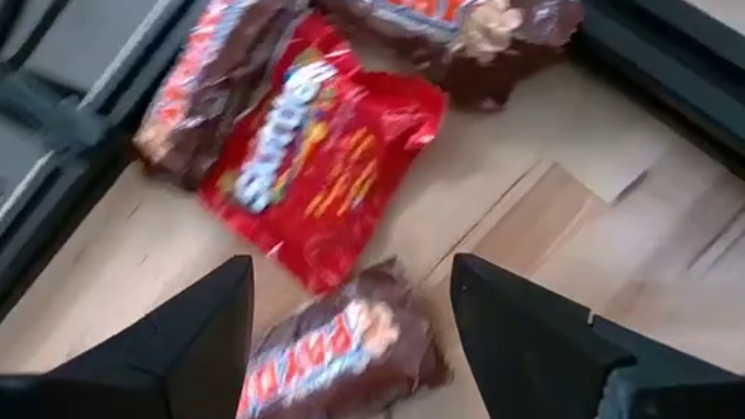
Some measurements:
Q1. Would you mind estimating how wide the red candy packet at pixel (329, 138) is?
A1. 58mm.

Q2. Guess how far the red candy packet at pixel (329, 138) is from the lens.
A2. 159mm.

